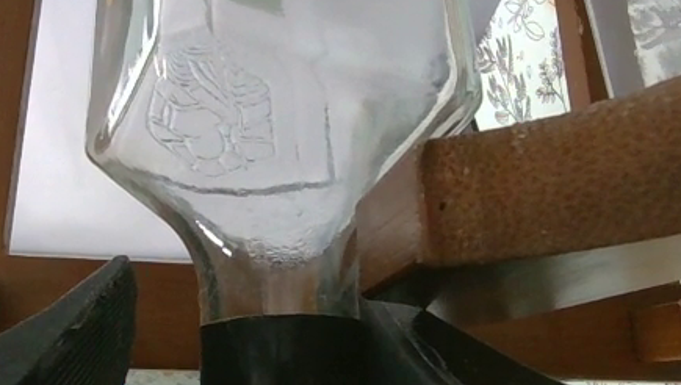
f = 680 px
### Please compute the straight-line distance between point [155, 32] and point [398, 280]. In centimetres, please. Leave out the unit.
6

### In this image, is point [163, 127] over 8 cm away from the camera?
yes

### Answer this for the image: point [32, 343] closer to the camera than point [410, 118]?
yes

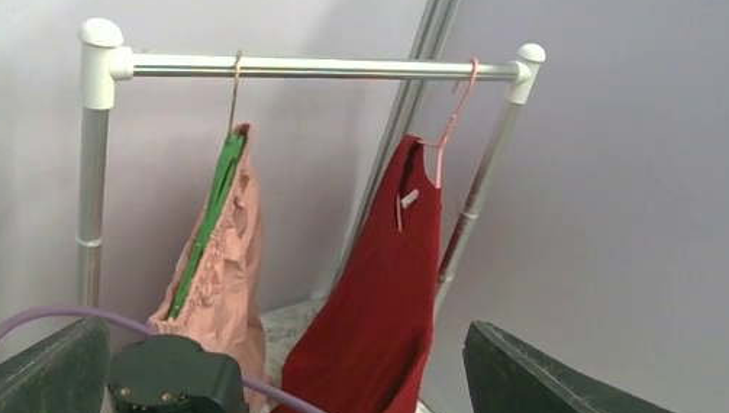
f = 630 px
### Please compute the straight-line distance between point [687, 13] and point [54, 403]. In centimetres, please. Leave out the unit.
80

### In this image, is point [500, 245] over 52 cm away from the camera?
yes

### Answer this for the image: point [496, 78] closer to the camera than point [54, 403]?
no

